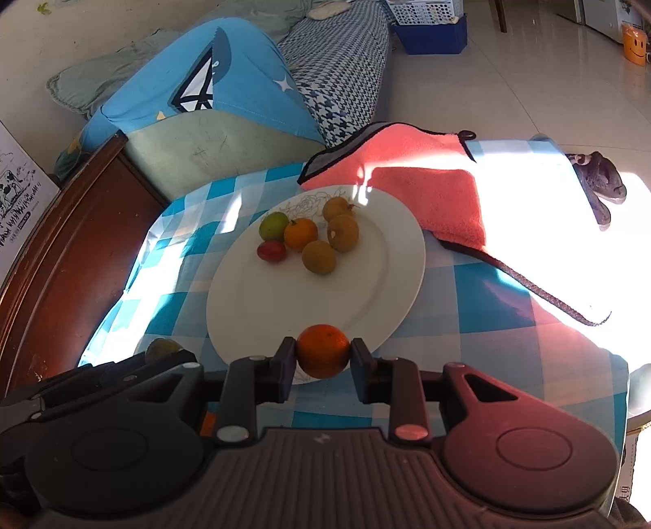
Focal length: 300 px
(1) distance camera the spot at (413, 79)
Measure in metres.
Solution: 1.120 metres
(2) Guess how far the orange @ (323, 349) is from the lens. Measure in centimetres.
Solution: 12.2 centimetres
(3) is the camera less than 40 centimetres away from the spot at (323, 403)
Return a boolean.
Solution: true
